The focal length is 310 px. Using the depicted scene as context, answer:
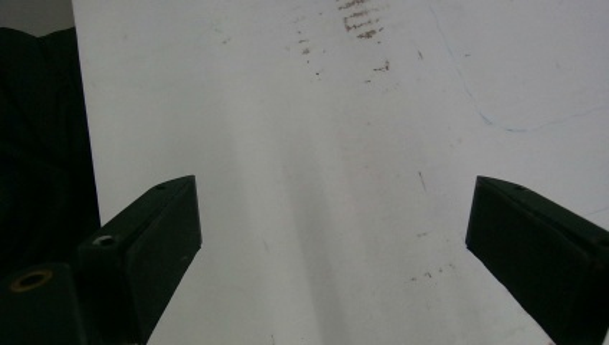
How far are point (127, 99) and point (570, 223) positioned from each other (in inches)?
11.03

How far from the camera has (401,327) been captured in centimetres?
21.1

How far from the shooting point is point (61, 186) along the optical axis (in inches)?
13.64

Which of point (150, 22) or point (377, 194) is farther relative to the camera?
point (150, 22)

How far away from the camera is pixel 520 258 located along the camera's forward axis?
0.076 metres

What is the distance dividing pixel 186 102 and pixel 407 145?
0.178 meters

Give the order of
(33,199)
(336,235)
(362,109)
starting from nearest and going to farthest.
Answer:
(336,235), (362,109), (33,199)

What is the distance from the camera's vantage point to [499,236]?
0.084m

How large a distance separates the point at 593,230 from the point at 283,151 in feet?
0.630

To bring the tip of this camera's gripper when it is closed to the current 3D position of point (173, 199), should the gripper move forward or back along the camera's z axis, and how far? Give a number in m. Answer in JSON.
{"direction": "back", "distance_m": 0.030}

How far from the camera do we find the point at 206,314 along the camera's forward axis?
0.214 m

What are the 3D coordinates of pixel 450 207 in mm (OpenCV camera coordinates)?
(108, 25, 229)

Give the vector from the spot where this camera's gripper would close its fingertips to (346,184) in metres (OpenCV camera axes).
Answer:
(0.024, 0.000, 0.121)

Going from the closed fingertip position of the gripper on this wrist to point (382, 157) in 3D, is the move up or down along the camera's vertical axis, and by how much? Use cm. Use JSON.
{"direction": "up", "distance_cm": 2.0}

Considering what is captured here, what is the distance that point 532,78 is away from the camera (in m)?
0.253

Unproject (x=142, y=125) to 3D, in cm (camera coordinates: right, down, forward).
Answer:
(-12.6, -3.7, 24.5)

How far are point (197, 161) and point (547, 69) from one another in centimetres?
29.3

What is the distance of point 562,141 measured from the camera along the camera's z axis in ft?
0.791

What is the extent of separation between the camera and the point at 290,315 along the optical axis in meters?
0.213

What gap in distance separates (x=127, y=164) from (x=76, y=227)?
0.534ft

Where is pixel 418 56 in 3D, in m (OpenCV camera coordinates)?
(0.096, -0.097, 0.258)

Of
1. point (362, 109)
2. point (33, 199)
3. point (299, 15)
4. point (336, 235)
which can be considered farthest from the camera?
point (33, 199)

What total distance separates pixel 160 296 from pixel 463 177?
224 millimetres

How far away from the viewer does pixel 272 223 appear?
22.7 cm

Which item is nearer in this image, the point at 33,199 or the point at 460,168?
the point at 460,168

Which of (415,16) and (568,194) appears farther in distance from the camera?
(415,16)

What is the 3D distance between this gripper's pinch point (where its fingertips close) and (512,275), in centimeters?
5.8
